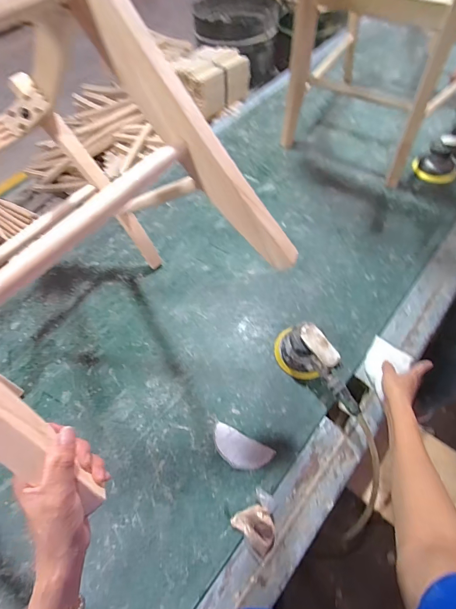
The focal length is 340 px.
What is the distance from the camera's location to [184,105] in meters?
0.380

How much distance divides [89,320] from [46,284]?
0.542 ft

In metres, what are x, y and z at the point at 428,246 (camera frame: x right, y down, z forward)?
(0.501, -0.144, 0.858)

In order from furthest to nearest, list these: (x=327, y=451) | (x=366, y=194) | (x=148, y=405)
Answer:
(x=366, y=194) → (x=148, y=405) → (x=327, y=451)

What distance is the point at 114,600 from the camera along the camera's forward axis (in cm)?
52.9

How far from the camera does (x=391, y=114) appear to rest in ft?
3.975

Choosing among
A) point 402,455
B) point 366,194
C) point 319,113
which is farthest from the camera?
point 319,113

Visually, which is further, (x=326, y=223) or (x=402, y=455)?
(x=326, y=223)

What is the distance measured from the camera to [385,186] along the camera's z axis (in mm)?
986

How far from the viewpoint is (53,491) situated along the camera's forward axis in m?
0.295

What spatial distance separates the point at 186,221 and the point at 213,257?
15.6cm

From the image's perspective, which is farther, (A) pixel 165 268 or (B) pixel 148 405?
(A) pixel 165 268

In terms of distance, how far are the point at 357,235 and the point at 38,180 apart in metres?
1.871

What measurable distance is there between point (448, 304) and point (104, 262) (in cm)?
84.3

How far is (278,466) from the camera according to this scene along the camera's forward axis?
618 mm

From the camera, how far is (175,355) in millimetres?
747

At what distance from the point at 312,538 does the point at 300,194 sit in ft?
2.668

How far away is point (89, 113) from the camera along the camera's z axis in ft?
5.835

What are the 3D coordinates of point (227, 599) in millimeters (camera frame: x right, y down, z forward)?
(-1, 448, 522)

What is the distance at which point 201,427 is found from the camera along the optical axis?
662 millimetres

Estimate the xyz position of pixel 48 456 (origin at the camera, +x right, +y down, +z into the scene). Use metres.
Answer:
(-0.158, 0.134, 0.303)

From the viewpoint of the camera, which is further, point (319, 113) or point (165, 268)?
point (319, 113)

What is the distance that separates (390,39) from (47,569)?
1.902 m
